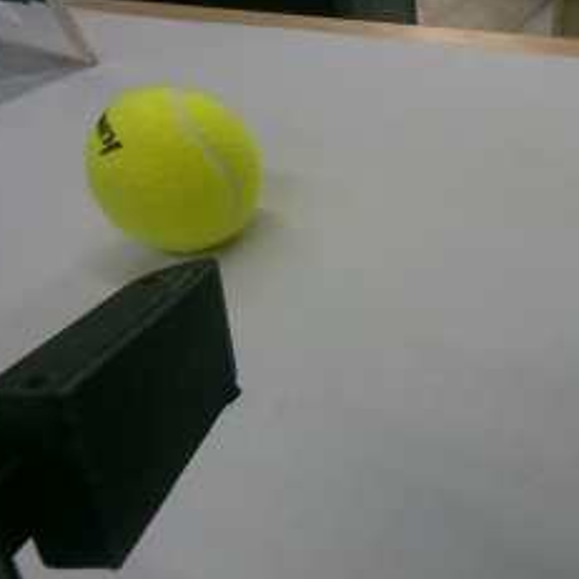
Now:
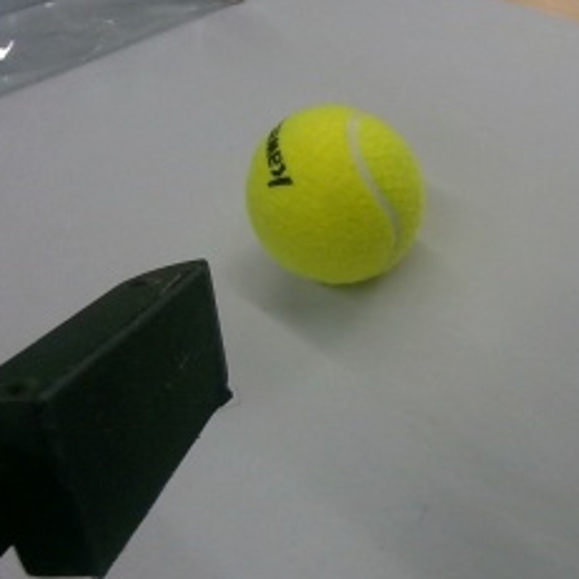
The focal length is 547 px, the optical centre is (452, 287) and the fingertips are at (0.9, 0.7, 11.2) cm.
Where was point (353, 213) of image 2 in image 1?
[184, 164]
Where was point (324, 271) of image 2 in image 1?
[170, 228]
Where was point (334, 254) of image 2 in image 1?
[174, 207]
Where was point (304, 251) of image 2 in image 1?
[145, 209]
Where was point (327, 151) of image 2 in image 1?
[151, 114]
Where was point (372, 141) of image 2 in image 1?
[195, 106]
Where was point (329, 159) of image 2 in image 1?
[154, 120]
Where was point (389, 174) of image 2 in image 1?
[215, 130]
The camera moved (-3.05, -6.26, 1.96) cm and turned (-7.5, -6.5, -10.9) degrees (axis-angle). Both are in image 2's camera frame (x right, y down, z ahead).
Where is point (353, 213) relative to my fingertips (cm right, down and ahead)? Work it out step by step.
In image 1: (184, 164)
Lens distortion: small
Corrected for the turn = (184, 164) rotated by (7.5, 6.5, 10.9) degrees = (281, 50)
Disparity in y = 50 - 213 = -163 px
Pixels from centre = 50 - 287 = -237 px
Depth = (focal length * move down - pixels from centre * move ahead) / disparity = (547 * (-6.26) - (-237) * 1.96) / (-163) = (-3424.22 - (-464.52)) / (-163) = -2959.7 / (-163) = 18.2 cm
Right of the camera = (x - centre x) * depth / focal length = (353 - 452) * 18.2 / 547 = -3.3 cm
Down from the camera = (y - centre y) * depth / focal length = (213 - 287) * 18.2 / 547 = -2.5 cm
Offset = (right, down, depth) - fingertips = (-3.3, -2.5, 18.2) - (0.9, 0.7, 11.2) = (-4.2, -3.2, 7.0) cm
Between the fingers? no
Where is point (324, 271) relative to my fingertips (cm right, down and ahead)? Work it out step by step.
In image 1: (170, 228)
Lens distortion: small
Corrected for the turn = (170, 228) rotated by (7.5, 6.5, 10.9) degrees = (260, 113)
Disparity in y = 113 - 271 = -158 px
Pixels from centre = 113 - 287 = -174 px
Depth = (focal length * move down - pixels from centre * move ahead) / disparity = (547 * (-6.26) - (-174) * 1.96) / (-158) = (-3424.22 - (-341.04)) / (-158) = -3083.18 / (-158) = 19.5 cm
Right of the camera = (x - centre x) * depth / focal length = (324 - 452) * 19.5 / 547 = -4.6 cm
Down from the camera = (y - centre y) * depth / focal length = (271 - 287) * 19.5 / 547 = -0.6 cm
Offset = (right, down, depth) - fingertips = (-4.6, -0.6, 19.5) - (0.9, 0.7, 11.2) = (-5.5, -1.3, 8.3) cm
Between the fingers? no
